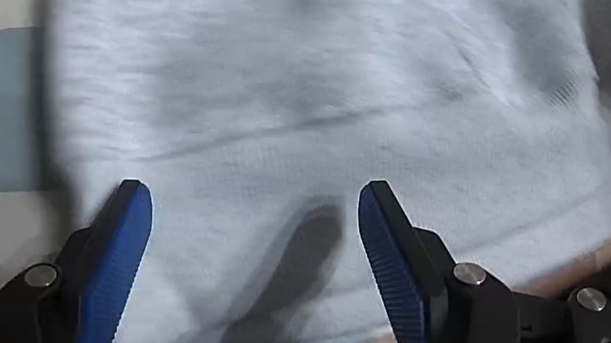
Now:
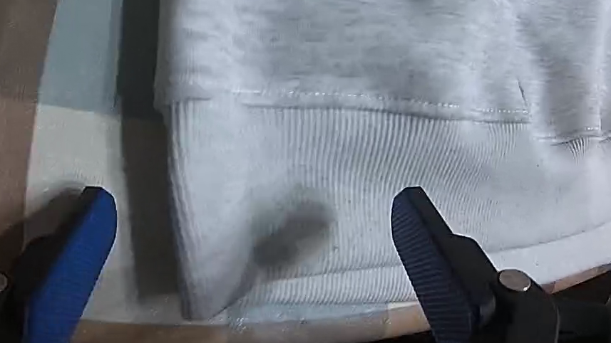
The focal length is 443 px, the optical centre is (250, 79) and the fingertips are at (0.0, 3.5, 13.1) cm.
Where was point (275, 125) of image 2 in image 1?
[175, 173]
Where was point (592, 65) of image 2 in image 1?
[562, 5]
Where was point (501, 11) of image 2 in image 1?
out of view
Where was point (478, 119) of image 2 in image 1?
[408, 106]
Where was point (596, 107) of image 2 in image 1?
[574, 47]
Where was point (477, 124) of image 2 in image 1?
[409, 111]
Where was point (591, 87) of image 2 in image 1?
[565, 28]
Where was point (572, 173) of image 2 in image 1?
[568, 126]
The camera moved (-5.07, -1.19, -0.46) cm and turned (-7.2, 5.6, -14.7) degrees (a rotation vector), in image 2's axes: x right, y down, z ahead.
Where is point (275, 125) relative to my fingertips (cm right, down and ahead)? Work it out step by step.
In image 1: (175, 173)
Lens distortion: small
Corrected for the turn = (175, 173) rotated by (7.2, -5.6, 14.7) degrees = (117, 90)
Parallax in x = 117 - 275 = -158 px
Pixels from centre = 117 - 250 = -133 px
Depth = (focal length * move right - pixels from centre * move ahead) / parallax = (443 * (-5.07) - (-133) * (-0.46)) / (-158) = (-2246.01 - 61.18) / (-158) = -2307.19 / (-158) = 14.6 cm
Right of the camera = (x - centre x) * depth / focal length = (275 - 250) * 14.6 / 443 = 0.8 cm
Down from the camera = (y - centre y) * depth / focal length = (125 - 79) * 14.6 / 443 = 1.5 cm
From the fingertips = (right, down, depth) - fingertips = (0.8, 1.5, 14.6) - (0.0, 3.5, 13.1) = (0.8, -2.0, 1.5) cm
Between the fingers? no
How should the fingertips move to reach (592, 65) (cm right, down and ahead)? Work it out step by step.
In image 1: (562, 5)
Lens distortion: too large to triangulate
Estimated depth: about 21.0 cm
Right of the camera: about 20.8 cm
Down from the camera: about -0.8 cm
From the fingertips = (right, down, depth) - fingertips = (20.8, -0.8, 21.0) - (0.0, 3.5, 13.1) = (20.8, -4.3, 7.9) cm
Between the fingers? no
